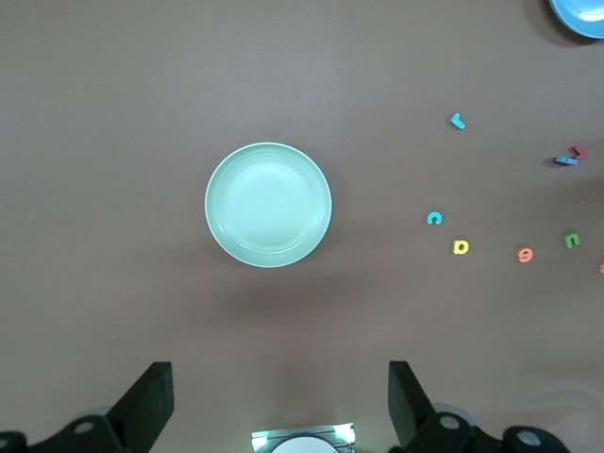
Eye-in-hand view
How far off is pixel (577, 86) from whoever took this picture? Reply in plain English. Somewhere near 23.2 in.
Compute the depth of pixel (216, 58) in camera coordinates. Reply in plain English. About 21.3 in.
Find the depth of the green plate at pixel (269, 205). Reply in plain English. 23.1 in, roughly.
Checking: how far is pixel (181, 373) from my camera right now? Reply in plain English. That's 25.4 in.
